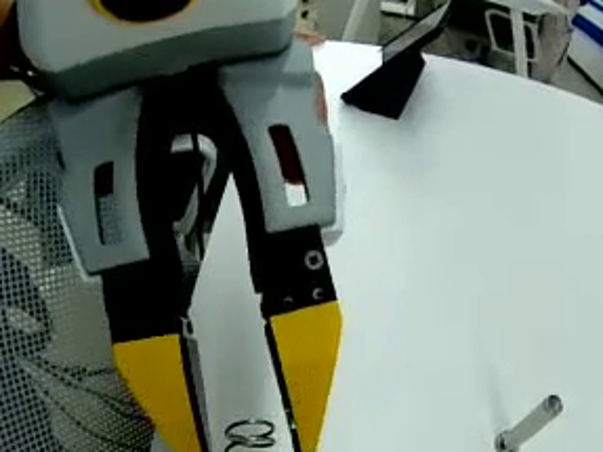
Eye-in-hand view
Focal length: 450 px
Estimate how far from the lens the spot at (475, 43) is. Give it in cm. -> 228.2 cm
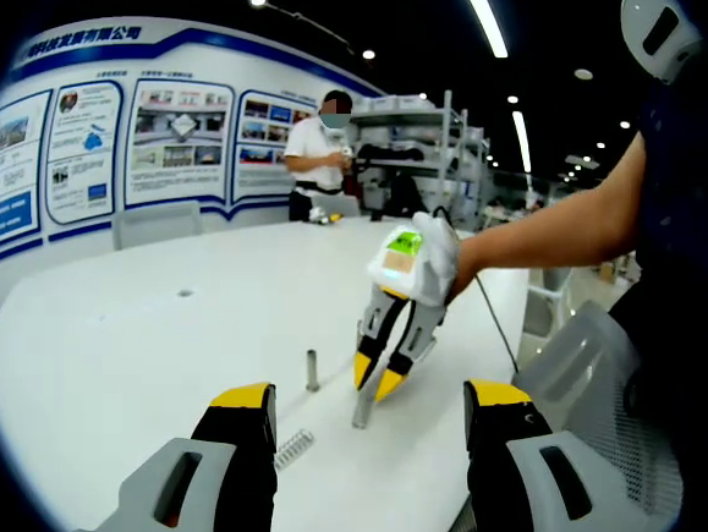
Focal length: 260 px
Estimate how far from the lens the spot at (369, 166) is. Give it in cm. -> 269.9 cm
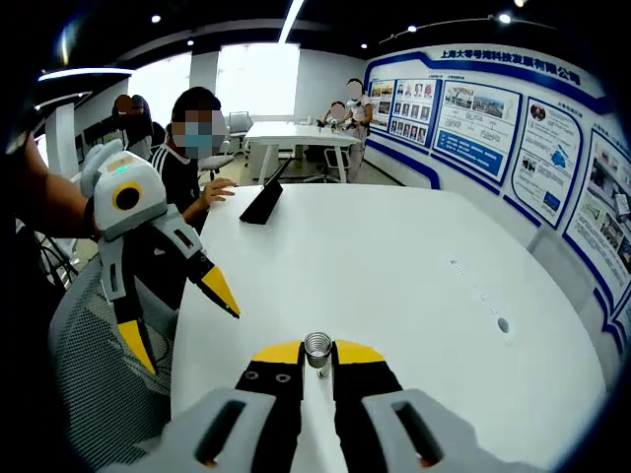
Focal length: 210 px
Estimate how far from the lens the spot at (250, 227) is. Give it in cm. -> 48.6 cm
